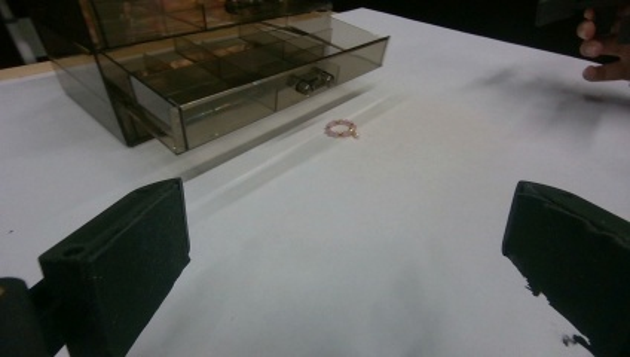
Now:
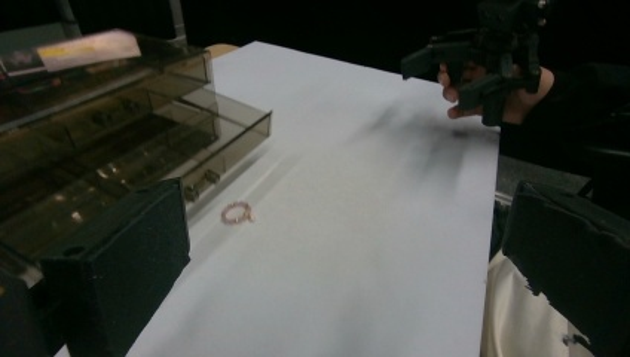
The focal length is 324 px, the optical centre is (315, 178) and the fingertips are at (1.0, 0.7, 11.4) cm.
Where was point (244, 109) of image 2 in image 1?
[359, 32]
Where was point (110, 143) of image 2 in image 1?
[235, 37]
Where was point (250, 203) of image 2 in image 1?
[355, 123]
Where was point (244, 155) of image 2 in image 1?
[353, 78]
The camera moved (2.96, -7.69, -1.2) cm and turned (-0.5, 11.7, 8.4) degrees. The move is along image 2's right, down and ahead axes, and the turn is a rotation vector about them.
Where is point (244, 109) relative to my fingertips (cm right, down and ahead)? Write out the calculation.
In image 1: (359, 32)
Lens distortion: small
With the camera's turn undone = (359, 32) rotated by (0.5, -11.7, -8.4) degrees = (271, 29)
Parallax in y = 29 - 109 = -80 px
Pixels from centre = 29 - 178 = -149 px
Depth = (focal length * move down - pixels from centre * move ahead) / parallax = (324 * (-7.69) - (-149) * (-1.2)) / (-80) = (-2491.56 - 178.8) / (-80) = -2670.36 / (-80) = 33.4 cm
Right of the camera = (x - centre x) * depth / focal length = (244 - 315) * 33.4 / 324 = -7.3 cm
Down from the camera = (y - centre y) * depth / focal length = (109 - 178) * 33.4 / 324 = -7.1 cm
Offset = (right, down, depth) - fingertips = (-7.3, -7.1, 33.4) - (1.0, 0.7, 11.4) = (-8.3, -7.8, 22.0) cm
Between the fingers? no
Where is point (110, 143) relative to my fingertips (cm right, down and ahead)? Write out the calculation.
In image 1: (235, 37)
Lens distortion: small
With the camera's turn undone = (235, 37) rotated by (0.5, -11.7, -8.4) degrees = (137, 41)
Parallax in y = 41 - 143 = -102 px
Pixels from centre = 41 - 178 = -137 px
Depth = (focal length * move down - pixels from centre * move ahead) / parallax = (324 * (-7.69) - (-137) * (-1.2)) / (-102) = (-2491.56 - 164.4) / (-102) = -2655.96 / (-102) = 26.0 cm
Right of the camera: about -16.6 cm
Down from the camera: about -2.9 cm
Offset = (right, down, depth) - fingertips = (-16.6, -2.9, 26.0) - (1.0, 0.7, 11.4) = (-17.6, -3.6, 14.6) cm
Between the fingers? no
